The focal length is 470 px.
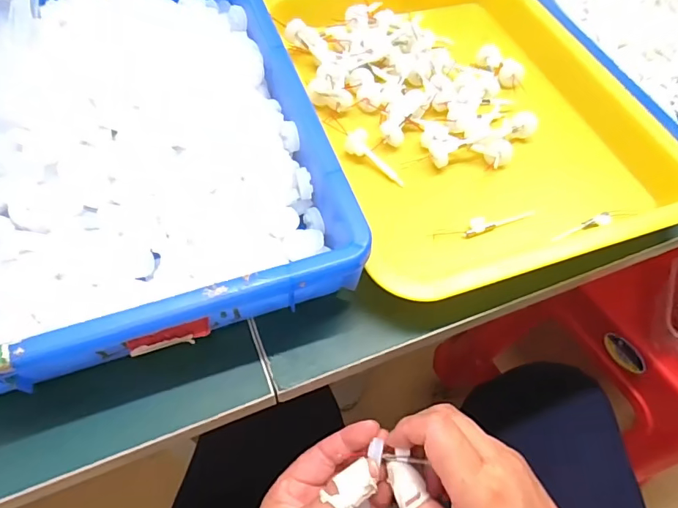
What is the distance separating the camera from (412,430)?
27.9cm

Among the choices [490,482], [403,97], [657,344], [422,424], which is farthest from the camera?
[657,344]

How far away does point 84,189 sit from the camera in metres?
0.307

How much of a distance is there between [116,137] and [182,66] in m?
0.077

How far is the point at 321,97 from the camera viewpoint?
384mm

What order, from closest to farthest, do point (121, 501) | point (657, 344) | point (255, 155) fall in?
point (255, 155) → point (657, 344) → point (121, 501)

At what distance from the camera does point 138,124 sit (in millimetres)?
329

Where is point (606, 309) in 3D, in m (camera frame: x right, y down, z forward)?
(0.346, 0.072, 0.605)

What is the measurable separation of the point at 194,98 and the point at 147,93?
3.4 centimetres

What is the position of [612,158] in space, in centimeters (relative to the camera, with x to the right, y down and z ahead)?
(21.9, -7.7, 37.5)

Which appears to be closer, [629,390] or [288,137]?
[288,137]

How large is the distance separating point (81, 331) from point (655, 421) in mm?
660

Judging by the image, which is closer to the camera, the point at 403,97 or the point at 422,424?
the point at 422,424

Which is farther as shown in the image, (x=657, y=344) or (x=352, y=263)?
(x=657, y=344)

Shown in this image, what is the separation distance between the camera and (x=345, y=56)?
398 mm

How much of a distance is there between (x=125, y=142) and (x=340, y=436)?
0.250m

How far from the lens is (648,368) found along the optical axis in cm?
57.5

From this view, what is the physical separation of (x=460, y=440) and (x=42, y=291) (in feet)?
0.835

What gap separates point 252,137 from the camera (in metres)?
0.327

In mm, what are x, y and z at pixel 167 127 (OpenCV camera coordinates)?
(-121, -90, 330)

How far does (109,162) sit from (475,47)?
325 mm

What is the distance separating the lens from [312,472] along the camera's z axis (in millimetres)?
313

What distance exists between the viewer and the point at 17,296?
266mm
